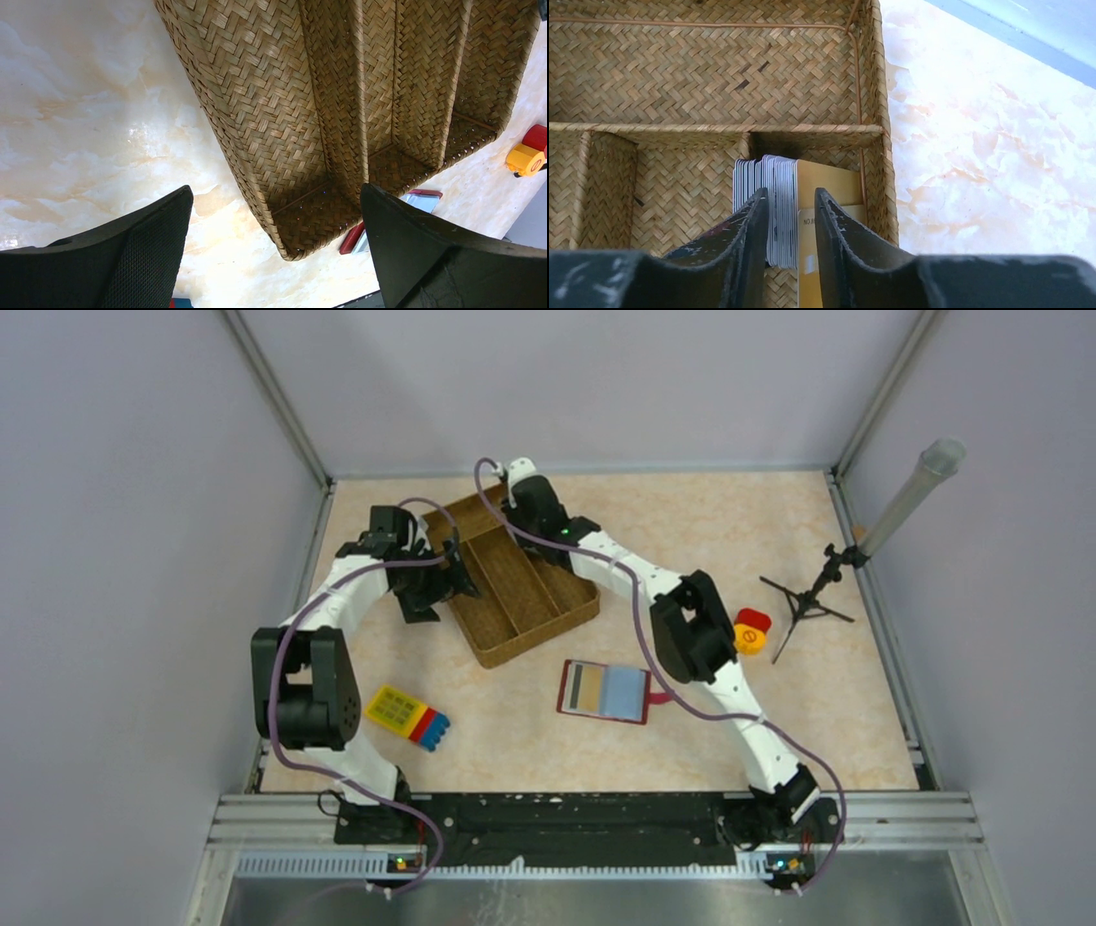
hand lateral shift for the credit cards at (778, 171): left by 0.007 m
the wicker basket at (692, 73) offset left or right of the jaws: left by 0.078 m
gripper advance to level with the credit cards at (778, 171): 0.013 m
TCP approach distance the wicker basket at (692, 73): 0.116 m
